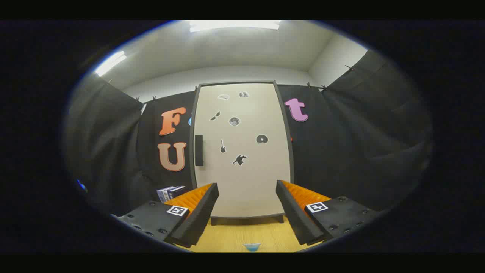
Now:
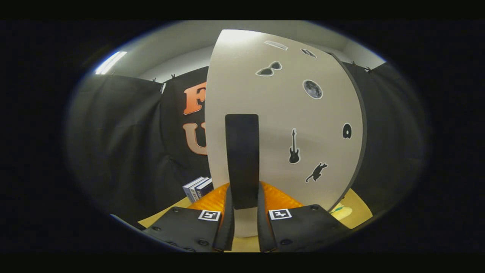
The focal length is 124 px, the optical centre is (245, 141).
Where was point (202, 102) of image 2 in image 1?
[176, 126]
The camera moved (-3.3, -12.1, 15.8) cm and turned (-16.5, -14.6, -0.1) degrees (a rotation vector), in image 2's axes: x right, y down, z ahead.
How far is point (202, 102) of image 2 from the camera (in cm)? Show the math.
In image 1: (176, 126)
Lens distortion: too large to triangulate
Depth ≈ 88.8 cm
